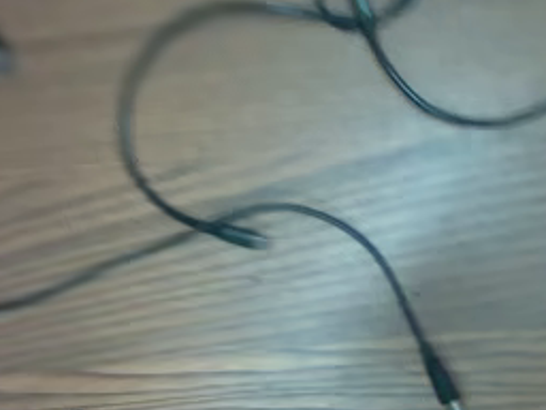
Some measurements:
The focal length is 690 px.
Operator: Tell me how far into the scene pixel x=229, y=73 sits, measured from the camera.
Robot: 0.449 m.
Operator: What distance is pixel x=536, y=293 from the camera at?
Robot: 0.396 m.
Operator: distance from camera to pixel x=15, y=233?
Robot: 0.469 m.
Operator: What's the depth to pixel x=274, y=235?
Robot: 0.434 m.
